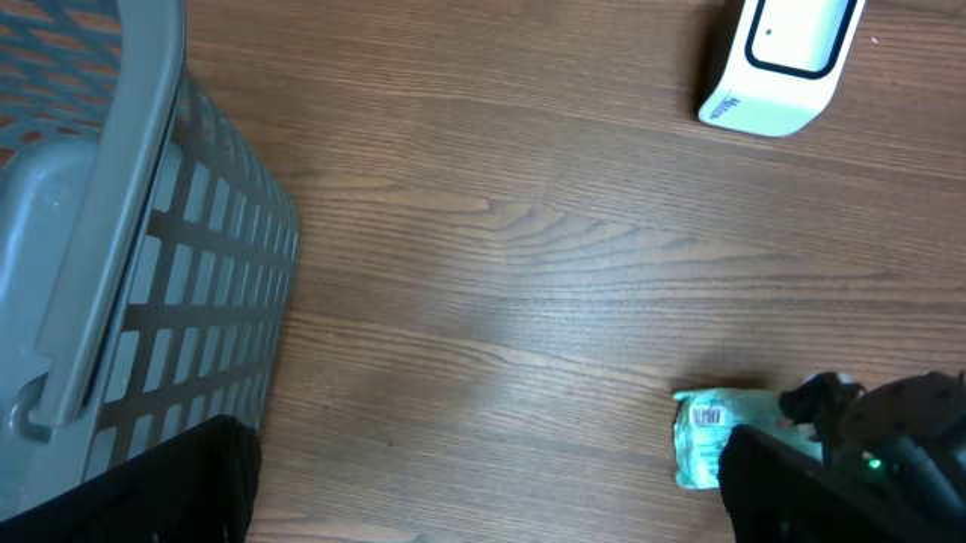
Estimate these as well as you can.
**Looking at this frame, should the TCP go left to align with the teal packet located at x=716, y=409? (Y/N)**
N

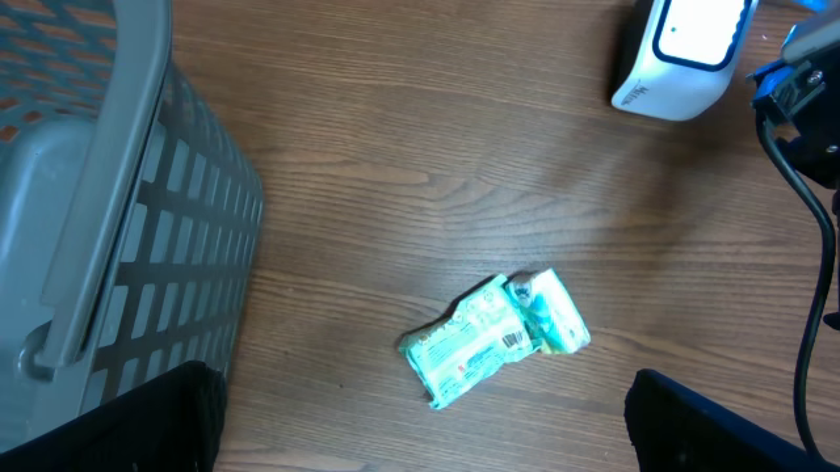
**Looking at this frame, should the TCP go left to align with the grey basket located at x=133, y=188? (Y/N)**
Y

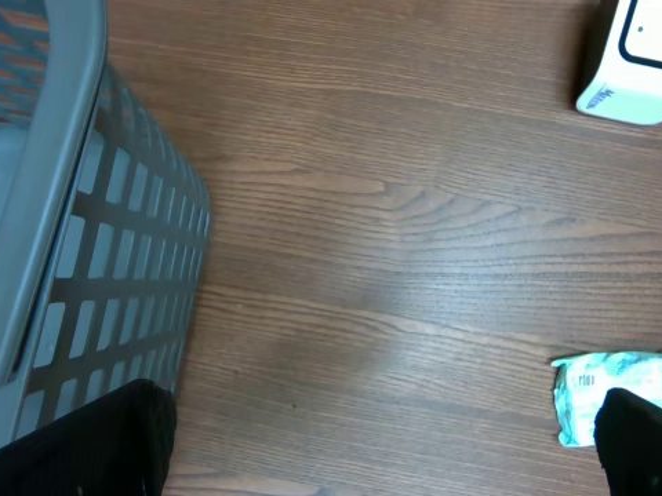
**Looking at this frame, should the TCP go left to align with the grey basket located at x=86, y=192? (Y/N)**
Y

